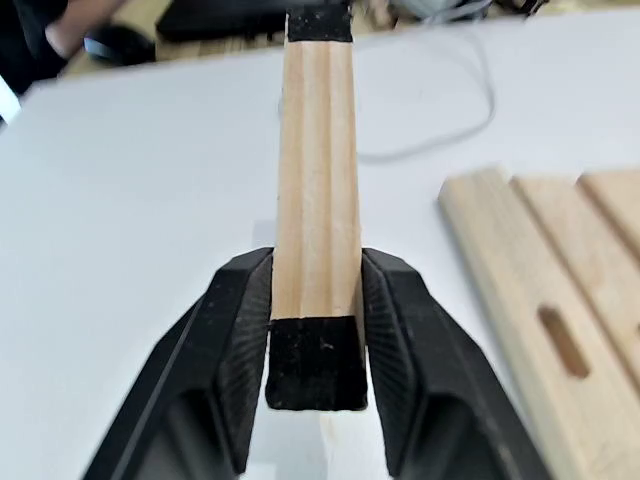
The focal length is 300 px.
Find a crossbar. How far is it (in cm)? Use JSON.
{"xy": [317, 170], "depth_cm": 10.7}
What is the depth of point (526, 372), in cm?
13.0
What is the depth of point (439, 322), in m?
0.06
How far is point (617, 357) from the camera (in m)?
0.13
